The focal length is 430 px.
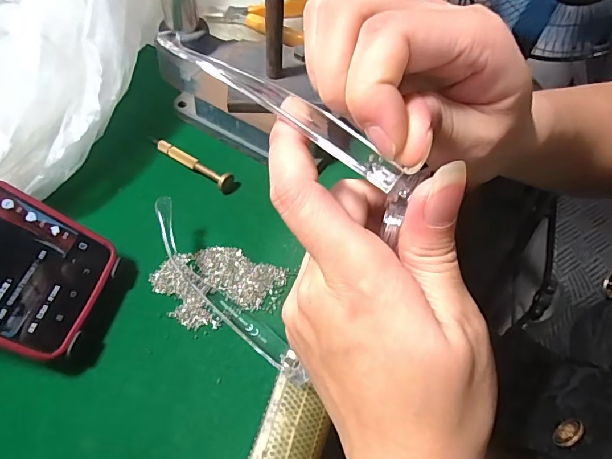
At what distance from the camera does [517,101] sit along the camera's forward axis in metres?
0.164

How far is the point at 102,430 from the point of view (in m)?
0.239

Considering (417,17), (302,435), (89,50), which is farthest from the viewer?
(89,50)

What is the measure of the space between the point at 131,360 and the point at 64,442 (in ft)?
0.171

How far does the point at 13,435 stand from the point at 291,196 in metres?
0.221

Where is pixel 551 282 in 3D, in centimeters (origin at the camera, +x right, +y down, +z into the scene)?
(43.5, 9.4, 76.7)

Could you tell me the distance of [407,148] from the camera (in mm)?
142

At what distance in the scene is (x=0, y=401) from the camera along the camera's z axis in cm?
24.5

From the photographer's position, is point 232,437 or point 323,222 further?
point 232,437

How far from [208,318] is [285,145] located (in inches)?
6.53

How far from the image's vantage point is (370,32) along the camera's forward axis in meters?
0.138

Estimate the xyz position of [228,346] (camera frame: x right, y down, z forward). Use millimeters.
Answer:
(-49, 74, 271)

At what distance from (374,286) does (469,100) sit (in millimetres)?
83

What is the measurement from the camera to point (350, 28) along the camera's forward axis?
141 mm

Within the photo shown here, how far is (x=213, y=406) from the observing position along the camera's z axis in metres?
0.252

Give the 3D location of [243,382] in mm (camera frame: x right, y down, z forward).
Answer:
(-38, 93, 260)

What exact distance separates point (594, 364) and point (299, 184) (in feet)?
0.572

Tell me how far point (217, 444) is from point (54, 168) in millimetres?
205

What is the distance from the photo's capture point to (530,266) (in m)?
1.218

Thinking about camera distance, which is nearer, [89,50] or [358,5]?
[358,5]

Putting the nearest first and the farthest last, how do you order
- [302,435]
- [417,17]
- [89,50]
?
1. [417,17]
2. [302,435]
3. [89,50]

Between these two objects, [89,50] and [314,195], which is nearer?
[314,195]

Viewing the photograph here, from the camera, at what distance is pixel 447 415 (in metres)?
0.139
